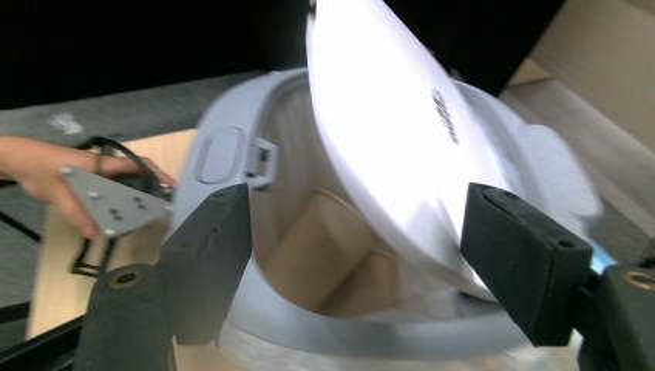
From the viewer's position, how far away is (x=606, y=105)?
60.92 inches

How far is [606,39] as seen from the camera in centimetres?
145.4

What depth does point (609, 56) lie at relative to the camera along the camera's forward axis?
146.5 cm

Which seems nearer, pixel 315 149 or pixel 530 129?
pixel 530 129

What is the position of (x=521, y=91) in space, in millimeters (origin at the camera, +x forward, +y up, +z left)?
(1690, 472, -985)

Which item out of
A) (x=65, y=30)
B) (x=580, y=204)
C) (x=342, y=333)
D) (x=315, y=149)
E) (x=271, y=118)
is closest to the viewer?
(x=342, y=333)

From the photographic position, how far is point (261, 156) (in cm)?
19.5

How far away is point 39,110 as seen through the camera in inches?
50.70

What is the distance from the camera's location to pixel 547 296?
0.224 feet

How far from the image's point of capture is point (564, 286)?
0.221 feet

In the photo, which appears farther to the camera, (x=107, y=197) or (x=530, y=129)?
(x=107, y=197)

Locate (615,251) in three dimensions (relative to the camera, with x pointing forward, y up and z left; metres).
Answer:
(1.322, -0.262, -1.145)

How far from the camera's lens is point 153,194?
13.06 inches

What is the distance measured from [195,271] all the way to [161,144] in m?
0.502

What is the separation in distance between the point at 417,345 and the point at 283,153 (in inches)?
6.56

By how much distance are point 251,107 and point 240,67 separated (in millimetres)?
1373

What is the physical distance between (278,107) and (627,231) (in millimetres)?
1741

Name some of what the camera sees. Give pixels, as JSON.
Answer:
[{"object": "white lid", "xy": [386, 116]}]
